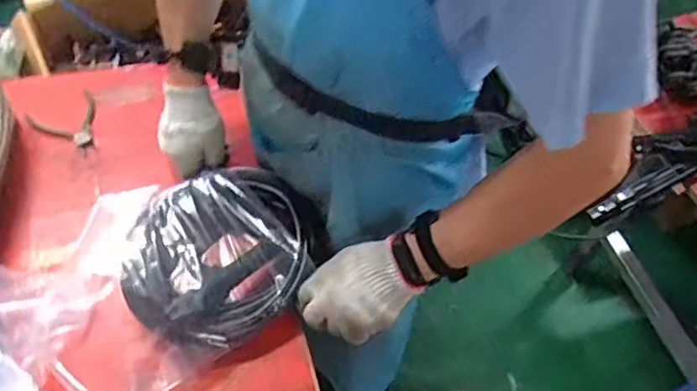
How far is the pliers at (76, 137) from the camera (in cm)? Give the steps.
Opposite edges: (24, 117), (95, 117)
True size parallel to the image plane ≈ 10.0 cm
Apparent size = 95 - 24 = 71 px
Focal length ≈ 610 px
Distance from the camera = focal length * true size / apparent size = 610 * 10.0 / 71 = 85.9 cm
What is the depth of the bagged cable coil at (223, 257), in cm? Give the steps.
Opposite edges: (124, 257), (325, 257)
True size parallel to the image plane ≈ 24.2 cm
Apparent size = 325 - 124 = 201 px
Distance from the camera = focal length * true size / apparent size = 610 * 24.2 / 201 = 73.4 cm
